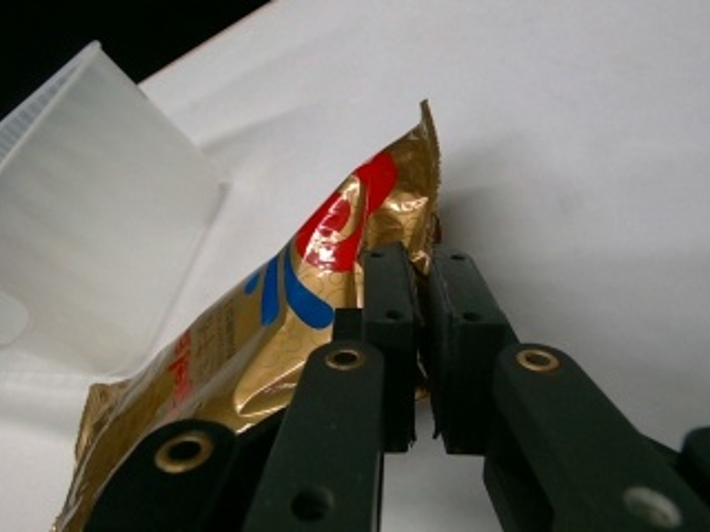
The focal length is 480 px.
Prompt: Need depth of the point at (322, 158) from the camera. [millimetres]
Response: 232 mm

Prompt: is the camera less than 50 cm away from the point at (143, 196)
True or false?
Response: true

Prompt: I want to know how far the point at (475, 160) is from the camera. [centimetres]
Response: 16.8 cm

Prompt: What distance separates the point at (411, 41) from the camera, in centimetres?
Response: 24.0 cm

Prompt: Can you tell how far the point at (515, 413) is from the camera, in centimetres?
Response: 6.2 cm

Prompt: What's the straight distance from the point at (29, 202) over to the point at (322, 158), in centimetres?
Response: 12.2 cm

